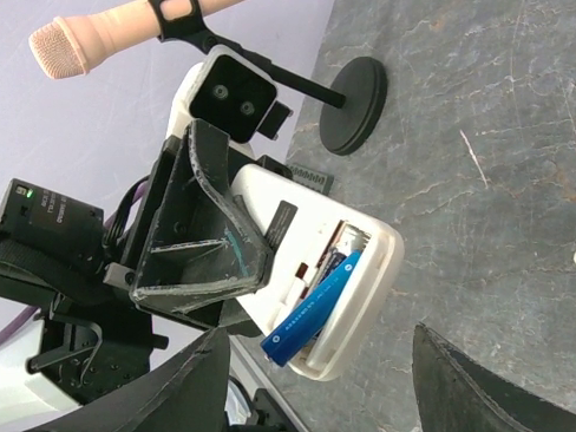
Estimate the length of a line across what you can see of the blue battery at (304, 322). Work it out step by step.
Real size: about 3.6 cm
Opposite edges: (270, 359), (352, 272)
Size in the image = sqrt((352 - 270)^2 + (359 - 272)^2) = 120 px
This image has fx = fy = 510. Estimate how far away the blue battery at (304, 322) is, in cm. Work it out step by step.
Depth = focal length * real size / size in the image = 510 * 3.6 / 120 = 15.3 cm
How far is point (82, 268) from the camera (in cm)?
31.1
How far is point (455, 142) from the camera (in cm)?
44.5
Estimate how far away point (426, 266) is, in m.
0.447
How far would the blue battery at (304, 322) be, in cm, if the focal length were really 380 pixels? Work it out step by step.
Depth = focal length * real size / size in the image = 380 * 3.6 / 120 = 11.4 cm
